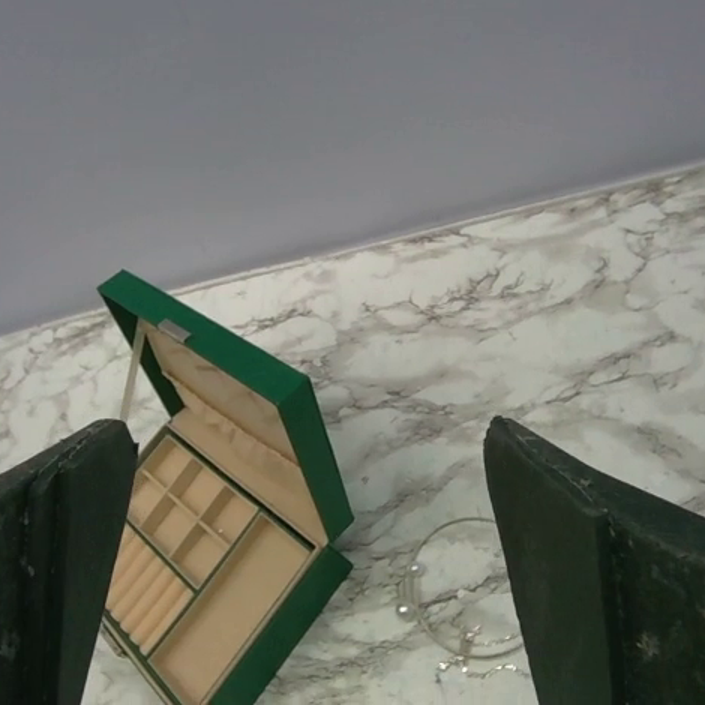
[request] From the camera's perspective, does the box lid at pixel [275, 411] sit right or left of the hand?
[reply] left
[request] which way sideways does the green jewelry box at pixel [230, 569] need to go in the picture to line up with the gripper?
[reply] right
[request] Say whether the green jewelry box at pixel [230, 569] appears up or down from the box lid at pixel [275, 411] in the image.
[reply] down
